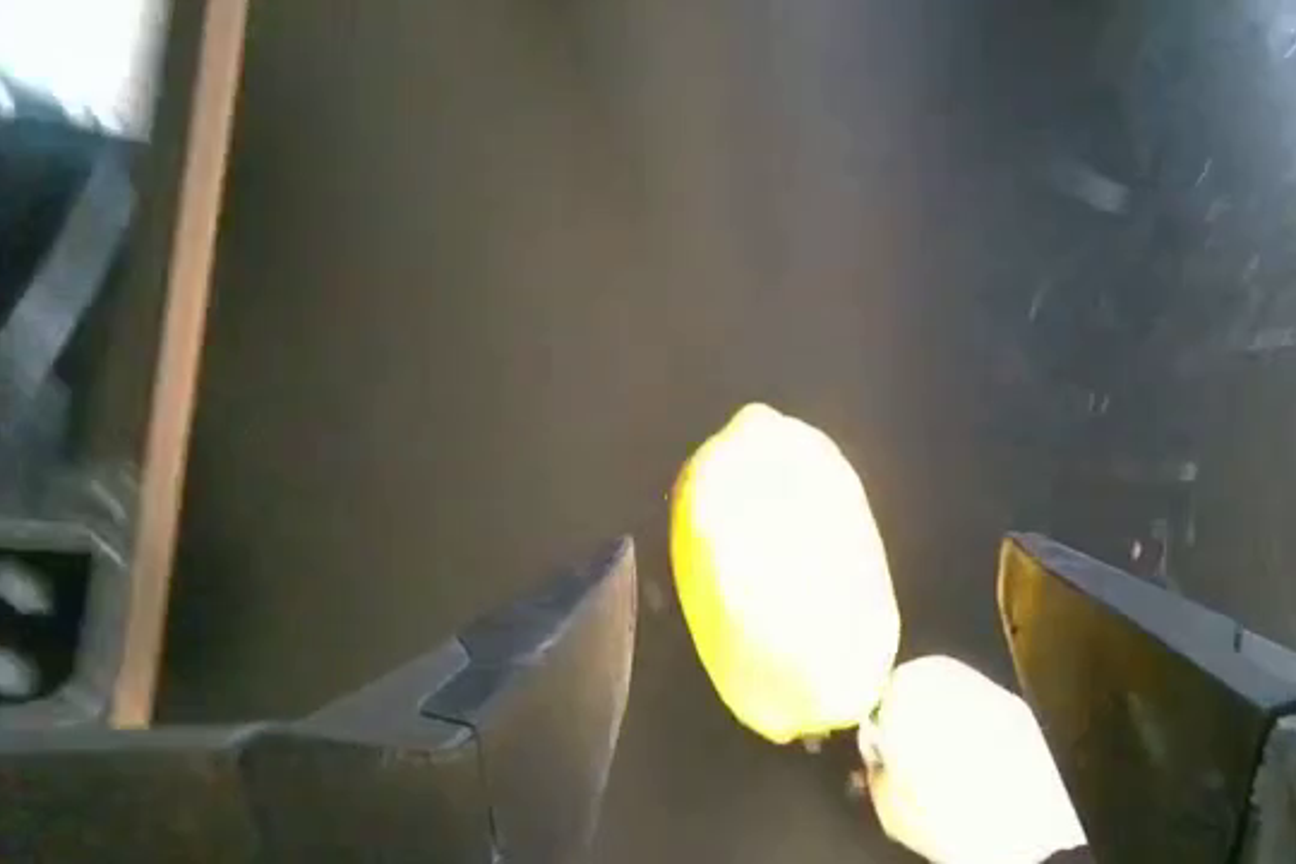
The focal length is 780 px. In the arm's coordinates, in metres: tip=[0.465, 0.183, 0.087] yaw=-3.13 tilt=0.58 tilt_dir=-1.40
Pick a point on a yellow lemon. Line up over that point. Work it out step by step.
Yellow lemon: pixel (783, 586)
Where the gripper would land: (835, 578)
Gap right in the image ≈ -0.010 m
Gap up in the image ≈ -0.002 m
Image right, in the arm's axes = (cos(yaw), sin(yaw)) = (cos(-3.13), sin(-3.13)) = (-1.000, -0.012)
Image up, in the arm's axes = (-sin(yaw), cos(yaw)) = (0.012, -1.000)
Move = gap right * image right + gap up * image up = -0.010 * (-1.000, -0.012) + (-0.002) * (0.012, -1.000) = (0.010, 0.002) m
Target = tip + move = (0.465, 0.183) + (0.010, 0.002) = (0.475, 0.185) m
Length of the move = sqrt(0.010^2 + 0.002^2) = 0.010 m
Already lined up (within 0.02 m)? 0.010 < 0.02, so yes
